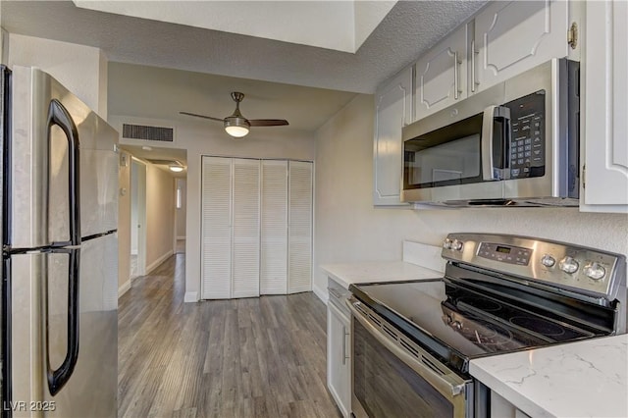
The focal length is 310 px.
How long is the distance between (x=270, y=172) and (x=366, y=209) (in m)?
2.02

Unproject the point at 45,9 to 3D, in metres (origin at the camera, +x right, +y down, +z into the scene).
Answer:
(-1.21, -0.90, 1.41)

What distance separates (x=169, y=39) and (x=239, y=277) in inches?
138

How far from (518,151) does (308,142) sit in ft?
13.0

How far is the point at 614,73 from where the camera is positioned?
845 mm

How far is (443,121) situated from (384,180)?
692mm

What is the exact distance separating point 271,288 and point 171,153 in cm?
255

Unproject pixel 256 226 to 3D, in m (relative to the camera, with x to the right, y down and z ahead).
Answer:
(-0.85, 0.25, 4.65)

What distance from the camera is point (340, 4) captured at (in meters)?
1.75

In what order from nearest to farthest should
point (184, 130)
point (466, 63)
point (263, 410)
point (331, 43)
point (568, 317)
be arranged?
point (568, 317) < point (466, 63) < point (331, 43) < point (263, 410) < point (184, 130)

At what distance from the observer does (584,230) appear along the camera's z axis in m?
1.18

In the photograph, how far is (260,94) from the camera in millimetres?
3303

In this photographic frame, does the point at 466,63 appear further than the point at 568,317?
Yes

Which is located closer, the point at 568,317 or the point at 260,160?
the point at 568,317

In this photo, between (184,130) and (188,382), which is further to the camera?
(184,130)

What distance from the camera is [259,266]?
4.66 metres

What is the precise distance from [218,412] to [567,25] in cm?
256

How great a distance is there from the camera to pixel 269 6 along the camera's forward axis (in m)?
1.63

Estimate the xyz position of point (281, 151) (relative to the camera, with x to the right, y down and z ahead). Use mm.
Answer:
(-494, -863, 4715)

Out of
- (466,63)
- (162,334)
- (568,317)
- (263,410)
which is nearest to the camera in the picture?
(568,317)

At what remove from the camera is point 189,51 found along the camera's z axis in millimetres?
1771

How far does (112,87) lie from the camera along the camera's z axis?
3.16 meters

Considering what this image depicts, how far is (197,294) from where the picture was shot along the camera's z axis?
439 centimetres
